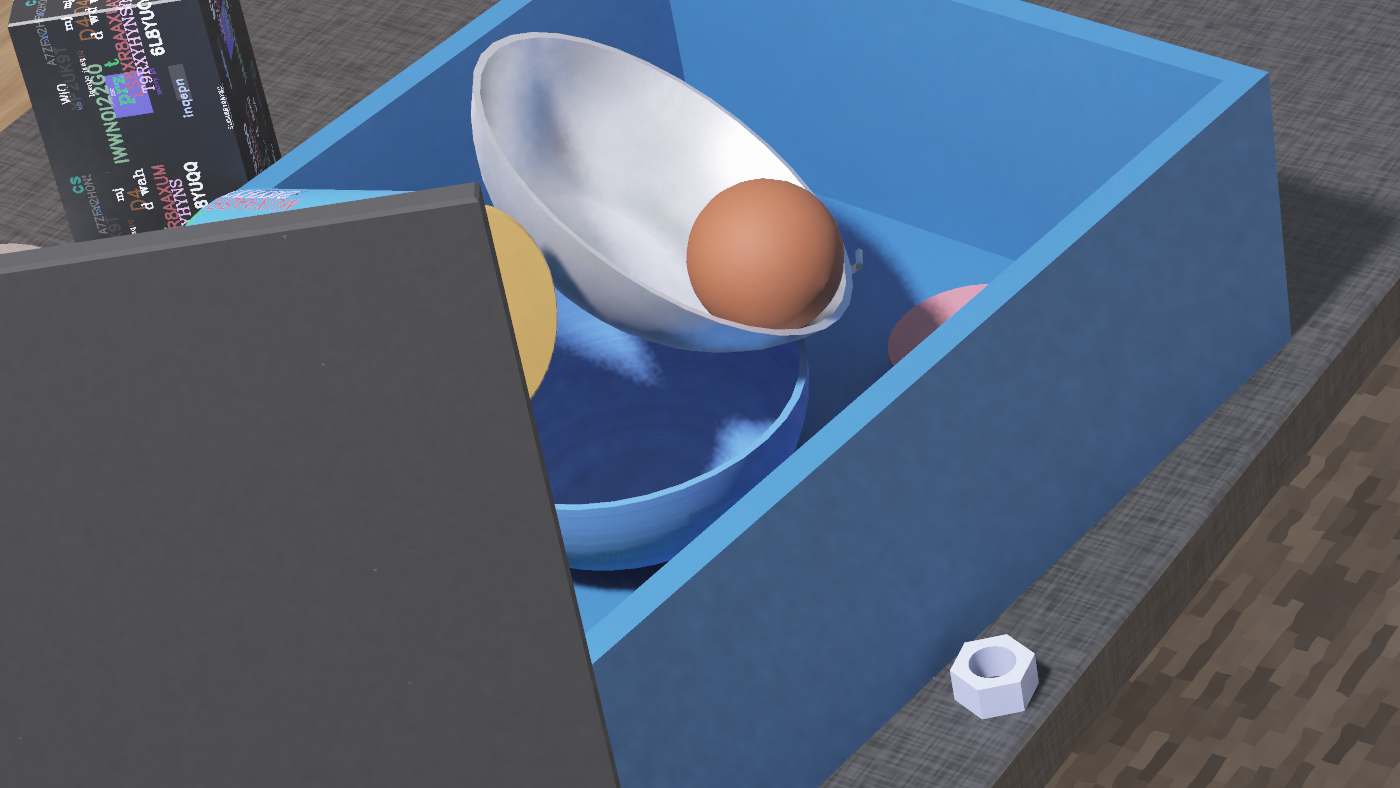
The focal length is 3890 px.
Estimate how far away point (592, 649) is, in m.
1.203
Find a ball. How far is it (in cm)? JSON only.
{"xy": [765, 255], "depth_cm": 136.8}
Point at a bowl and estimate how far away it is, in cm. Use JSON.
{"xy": [619, 182], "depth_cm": 146.1}
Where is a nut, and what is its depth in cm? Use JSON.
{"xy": [990, 664], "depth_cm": 134.1}
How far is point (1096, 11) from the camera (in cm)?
167.9
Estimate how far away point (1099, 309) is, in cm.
136.0
